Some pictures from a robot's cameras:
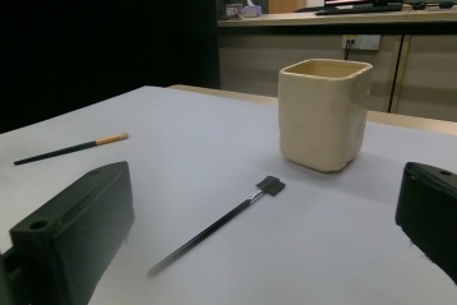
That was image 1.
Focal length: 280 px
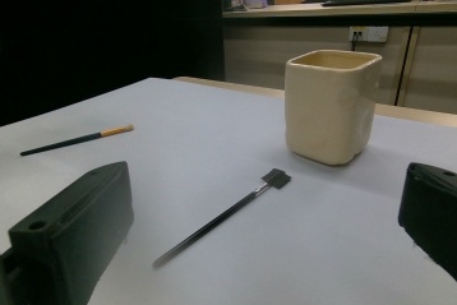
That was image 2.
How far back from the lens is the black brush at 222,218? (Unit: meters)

0.254 m.

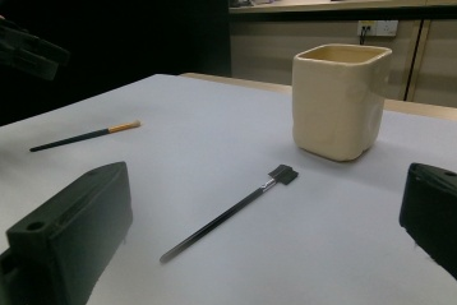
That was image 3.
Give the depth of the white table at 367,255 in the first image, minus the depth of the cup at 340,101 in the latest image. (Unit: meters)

-0.054 m.

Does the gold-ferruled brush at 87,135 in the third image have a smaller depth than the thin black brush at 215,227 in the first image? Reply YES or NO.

NO.

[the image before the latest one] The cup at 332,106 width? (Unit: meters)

0.099 m.

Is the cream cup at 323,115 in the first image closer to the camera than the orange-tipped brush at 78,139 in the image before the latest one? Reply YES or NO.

YES.

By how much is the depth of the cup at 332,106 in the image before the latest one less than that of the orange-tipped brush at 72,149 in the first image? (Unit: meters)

0.148 m.

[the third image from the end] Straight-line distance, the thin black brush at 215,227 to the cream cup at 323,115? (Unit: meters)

0.153 m.

